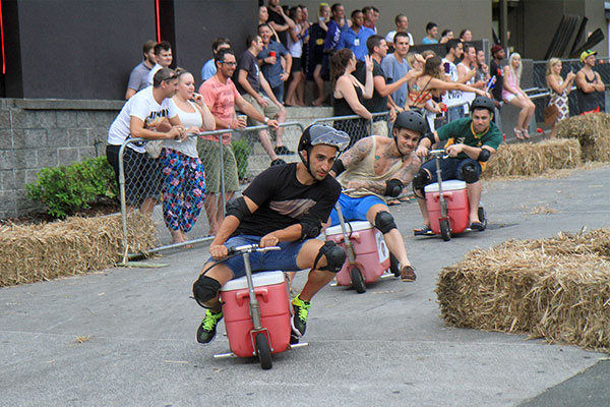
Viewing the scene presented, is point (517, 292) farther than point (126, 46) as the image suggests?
No

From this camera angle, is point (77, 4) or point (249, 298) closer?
point (249, 298)

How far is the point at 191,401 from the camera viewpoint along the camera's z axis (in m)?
4.57

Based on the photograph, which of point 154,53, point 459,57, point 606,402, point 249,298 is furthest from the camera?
point 459,57

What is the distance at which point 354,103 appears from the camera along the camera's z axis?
11844 mm

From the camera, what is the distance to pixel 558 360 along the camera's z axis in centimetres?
494

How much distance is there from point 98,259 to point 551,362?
5.00m

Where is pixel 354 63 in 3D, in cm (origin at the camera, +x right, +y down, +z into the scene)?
(66, -187, 1188)

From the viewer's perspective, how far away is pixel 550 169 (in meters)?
15.5

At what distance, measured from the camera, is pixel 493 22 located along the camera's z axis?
3048 cm

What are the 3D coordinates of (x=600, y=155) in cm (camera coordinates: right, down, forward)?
(562, -92, 1692)

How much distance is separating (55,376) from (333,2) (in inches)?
601

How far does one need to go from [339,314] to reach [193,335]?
1093 millimetres

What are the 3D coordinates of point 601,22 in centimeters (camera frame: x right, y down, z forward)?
(1008, -614, 3027)

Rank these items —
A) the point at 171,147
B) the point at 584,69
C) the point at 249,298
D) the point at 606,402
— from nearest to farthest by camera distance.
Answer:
the point at 606,402 < the point at 249,298 < the point at 171,147 < the point at 584,69

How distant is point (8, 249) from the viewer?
794 cm

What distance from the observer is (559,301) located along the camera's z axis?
526 centimetres

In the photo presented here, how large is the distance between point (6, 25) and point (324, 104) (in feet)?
22.9

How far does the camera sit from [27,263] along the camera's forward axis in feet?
26.5

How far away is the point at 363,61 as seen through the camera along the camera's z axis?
1531 centimetres

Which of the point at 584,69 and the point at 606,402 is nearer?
the point at 606,402

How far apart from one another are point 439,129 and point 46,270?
4.46 meters

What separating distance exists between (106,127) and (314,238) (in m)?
7.05
